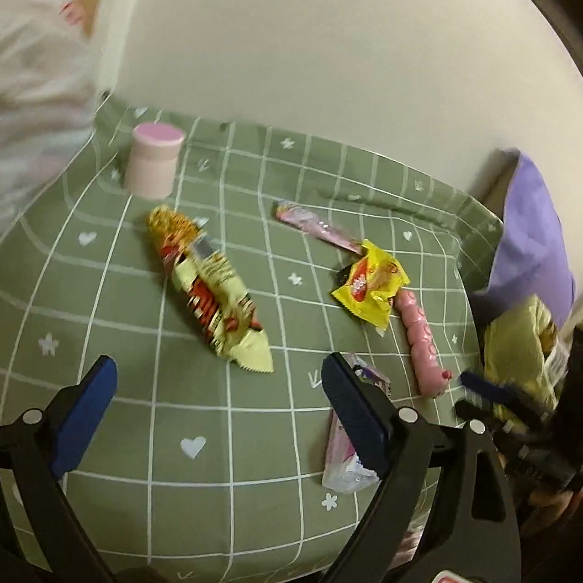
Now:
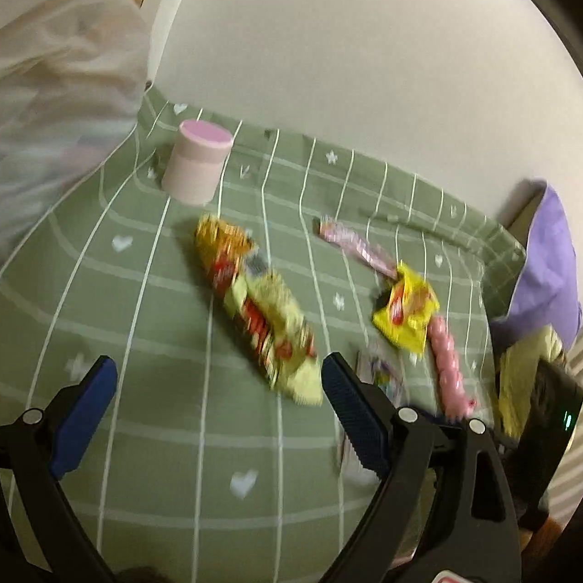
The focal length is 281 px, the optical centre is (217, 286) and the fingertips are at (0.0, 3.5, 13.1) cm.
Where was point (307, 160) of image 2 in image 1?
[263, 148]
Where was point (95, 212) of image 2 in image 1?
[62, 213]
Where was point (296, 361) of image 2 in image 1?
[241, 332]
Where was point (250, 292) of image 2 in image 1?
[199, 273]
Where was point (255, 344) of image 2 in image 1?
[200, 318]
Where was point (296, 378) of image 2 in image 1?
[240, 346]
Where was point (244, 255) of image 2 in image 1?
[193, 240]
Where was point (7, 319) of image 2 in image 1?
out of view
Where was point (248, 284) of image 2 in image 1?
[197, 265]
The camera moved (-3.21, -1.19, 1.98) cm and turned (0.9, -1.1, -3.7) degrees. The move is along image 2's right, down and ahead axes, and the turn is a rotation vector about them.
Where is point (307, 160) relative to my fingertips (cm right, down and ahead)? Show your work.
In image 1: (263, 148)
Lens distortion: too large to triangulate
Depth ~ 29.3 cm
Right of the camera ~ 10.6 cm
Down from the camera ~ -14.8 cm
From the fingertips = (right, down, depth) - fingertips = (10.6, -14.8, 29.3) - (0.0, 3.5, 13.1) = (10.6, -18.3, 16.2) cm
Would the fingertips close on that exact spot? no
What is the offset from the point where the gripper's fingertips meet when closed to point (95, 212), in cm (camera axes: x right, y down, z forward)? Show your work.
In image 1: (62, 213)
Lens distortion: too large to triangulate
Depth ~ 18.9 cm
Right of the camera ~ -9.0 cm
Down from the camera ~ -5.5 cm
From the fingertips = (right, down, depth) - fingertips = (-9.0, -5.5, 18.9) - (0.0, 3.5, 13.1) = (-9.0, -9.0, 5.8) cm
Would the fingertips close on that exact spot? no
